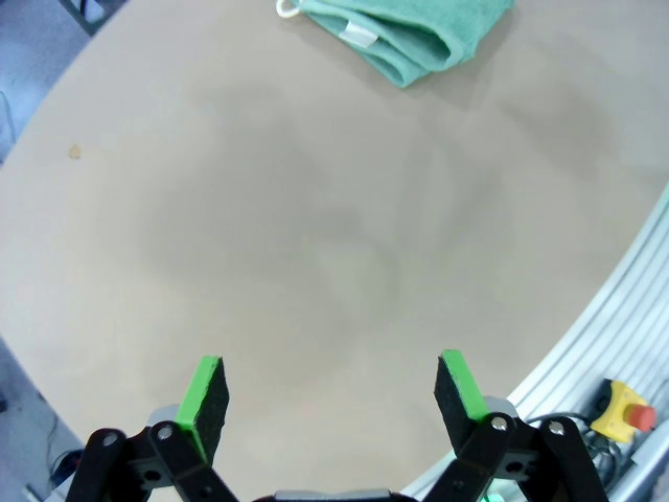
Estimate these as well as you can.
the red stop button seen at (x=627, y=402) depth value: 399 mm.
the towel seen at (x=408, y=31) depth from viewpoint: 306 mm.
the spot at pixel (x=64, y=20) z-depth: 1155 mm.
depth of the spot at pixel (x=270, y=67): 319 mm.
